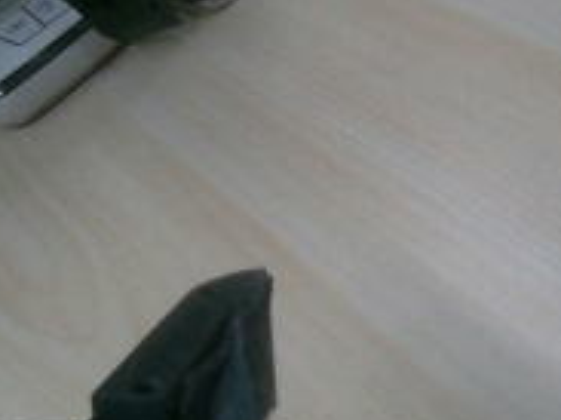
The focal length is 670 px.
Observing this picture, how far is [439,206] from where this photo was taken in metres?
0.154

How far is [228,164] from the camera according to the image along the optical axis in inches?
7.48

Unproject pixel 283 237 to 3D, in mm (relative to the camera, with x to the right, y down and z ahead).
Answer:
(1, 7, 168)

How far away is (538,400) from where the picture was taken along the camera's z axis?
4.72 inches

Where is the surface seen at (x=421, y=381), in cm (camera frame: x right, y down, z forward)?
(2.9, 3.5, 13.3)

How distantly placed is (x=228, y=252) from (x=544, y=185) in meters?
0.079

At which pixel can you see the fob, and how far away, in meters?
(26,50), 0.230 meters

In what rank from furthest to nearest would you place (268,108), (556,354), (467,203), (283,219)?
(268,108)
(283,219)
(467,203)
(556,354)

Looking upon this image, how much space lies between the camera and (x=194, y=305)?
0.088 metres

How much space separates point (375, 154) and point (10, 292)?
0.349ft

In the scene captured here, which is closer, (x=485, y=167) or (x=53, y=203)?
(x=485, y=167)

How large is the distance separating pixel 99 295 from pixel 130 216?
2.4cm

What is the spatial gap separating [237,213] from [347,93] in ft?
0.146

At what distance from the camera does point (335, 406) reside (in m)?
0.138

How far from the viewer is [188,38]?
0.229 m

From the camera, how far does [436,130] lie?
0.166 metres

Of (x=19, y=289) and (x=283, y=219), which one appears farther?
(x=19, y=289)

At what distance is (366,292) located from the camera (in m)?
0.150
